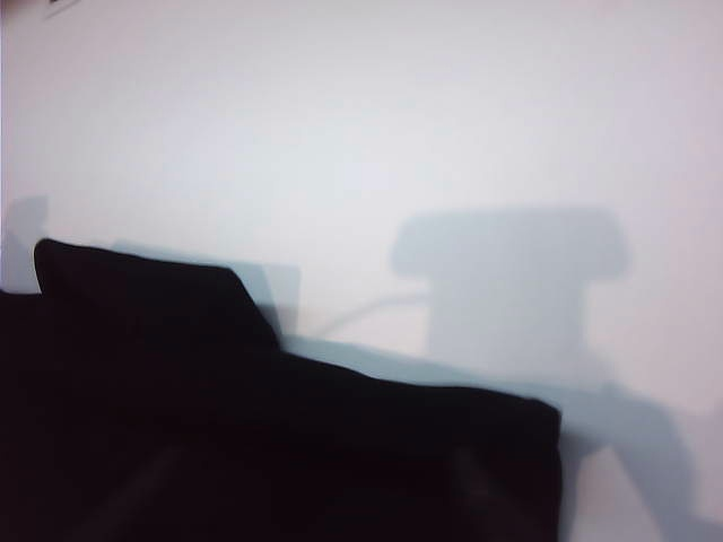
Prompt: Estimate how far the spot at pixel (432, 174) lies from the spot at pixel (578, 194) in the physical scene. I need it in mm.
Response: Roughly 64 mm.

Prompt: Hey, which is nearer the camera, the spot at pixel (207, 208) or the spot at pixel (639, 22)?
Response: The spot at pixel (639, 22).

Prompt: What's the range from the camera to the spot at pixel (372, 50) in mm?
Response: Roughly 265 mm.

